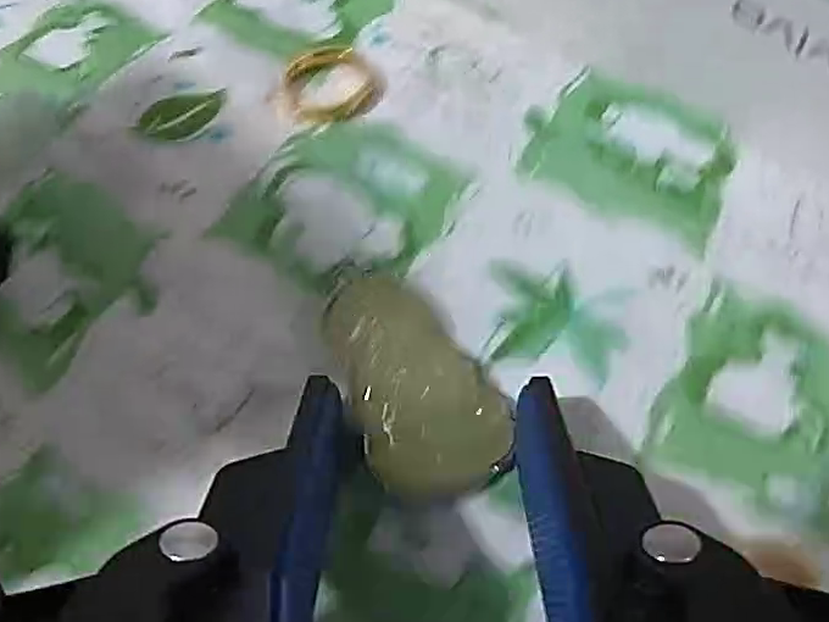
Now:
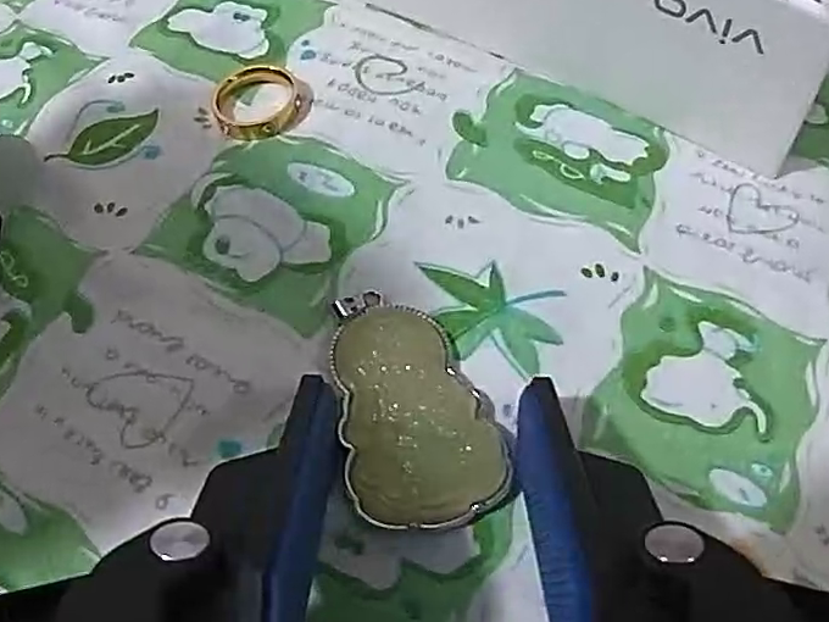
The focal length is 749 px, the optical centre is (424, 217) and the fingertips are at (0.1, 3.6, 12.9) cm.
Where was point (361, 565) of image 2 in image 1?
[426, 559]
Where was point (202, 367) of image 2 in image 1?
[271, 357]
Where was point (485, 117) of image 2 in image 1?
[558, 114]
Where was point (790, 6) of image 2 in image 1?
out of view
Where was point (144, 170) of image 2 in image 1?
[211, 151]
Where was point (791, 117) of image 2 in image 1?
out of view
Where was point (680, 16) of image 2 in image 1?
[758, 25]
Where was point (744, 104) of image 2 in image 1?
[812, 116]
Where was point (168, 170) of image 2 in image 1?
[236, 152]
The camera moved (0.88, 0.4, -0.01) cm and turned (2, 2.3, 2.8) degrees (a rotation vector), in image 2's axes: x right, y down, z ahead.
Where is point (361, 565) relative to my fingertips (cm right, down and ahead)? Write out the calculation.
Match in image 1: (426, 559)
Lens distortion: too large to triangulate
Depth ≈ 10.9 cm
Right of the camera ≈ -1.0 cm
Down from the camera ≈ 5.5 cm
From the fingertips = (right, down, depth) − fingertips = (-1.0, 5.5, 10.9) − (0.1, 3.6, 12.9) = (-1.1, 1.9, -2.0) cm
Between the fingers? maybe
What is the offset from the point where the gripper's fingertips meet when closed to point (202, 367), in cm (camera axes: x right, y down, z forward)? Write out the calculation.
Match in image 1: (271, 357)
Lens distortion: too large to triangulate
Depth ≈ 13.1 cm
Right of the camera ≈ -4.1 cm
Down from the camera ≈ 2.8 cm
From the fingertips = (right, down, depth) − fingertips = (-4.1, 2.8, 13.1) − (0.1, 3.6, 12.9) = (-4.2, -0.8, 0.2) cm
Between the fingers? maybe
